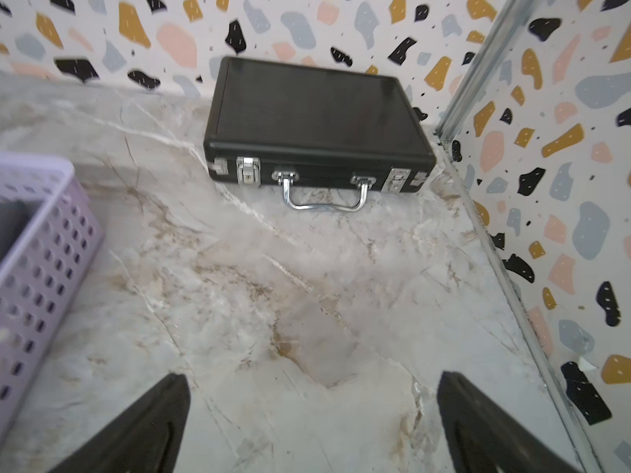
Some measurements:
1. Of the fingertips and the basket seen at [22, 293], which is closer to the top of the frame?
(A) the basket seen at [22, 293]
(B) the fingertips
(A)
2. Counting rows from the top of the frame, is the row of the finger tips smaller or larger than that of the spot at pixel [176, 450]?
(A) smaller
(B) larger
(A)
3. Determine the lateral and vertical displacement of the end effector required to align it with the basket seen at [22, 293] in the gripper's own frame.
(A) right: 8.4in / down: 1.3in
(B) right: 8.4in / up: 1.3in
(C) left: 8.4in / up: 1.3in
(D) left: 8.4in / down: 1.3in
(D)
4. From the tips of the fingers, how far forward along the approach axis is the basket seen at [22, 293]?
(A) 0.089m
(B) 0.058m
(A)
